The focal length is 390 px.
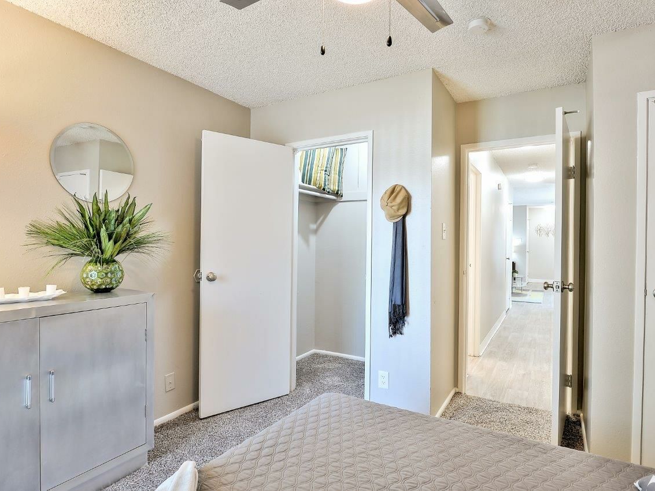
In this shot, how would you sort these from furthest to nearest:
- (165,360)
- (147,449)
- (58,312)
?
1. (165,360)
2. (147,449)
3. (58,312)

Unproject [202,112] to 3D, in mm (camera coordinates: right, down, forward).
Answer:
(-946, -1010, 3002)

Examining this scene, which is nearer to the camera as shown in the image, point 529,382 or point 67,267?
point 67,267

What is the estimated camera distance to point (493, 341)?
4952 mm

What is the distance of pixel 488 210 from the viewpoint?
491 cm

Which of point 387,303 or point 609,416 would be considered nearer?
point 609,416

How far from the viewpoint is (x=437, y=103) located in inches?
107

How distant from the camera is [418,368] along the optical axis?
263 centimetres

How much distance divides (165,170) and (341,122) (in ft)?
4.31

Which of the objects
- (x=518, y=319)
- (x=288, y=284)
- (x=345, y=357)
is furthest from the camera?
(x=518, y=319)

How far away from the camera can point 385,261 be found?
109 inches

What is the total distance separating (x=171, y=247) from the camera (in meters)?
2.77

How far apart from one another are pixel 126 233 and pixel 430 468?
1886 millimetres

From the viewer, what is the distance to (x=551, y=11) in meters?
1.91

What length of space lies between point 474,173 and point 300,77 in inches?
87.3

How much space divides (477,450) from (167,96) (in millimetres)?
2764

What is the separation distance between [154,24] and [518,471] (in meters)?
2.59

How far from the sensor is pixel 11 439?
1618mm

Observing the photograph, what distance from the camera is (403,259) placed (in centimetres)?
264

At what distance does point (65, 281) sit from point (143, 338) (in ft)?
1.77

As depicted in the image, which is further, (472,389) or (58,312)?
(472,389)

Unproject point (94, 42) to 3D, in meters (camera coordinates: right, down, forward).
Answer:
(-1.35, -1.18, 2.33)

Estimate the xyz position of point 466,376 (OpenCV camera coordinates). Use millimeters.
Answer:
(1178, 1109, 3262)
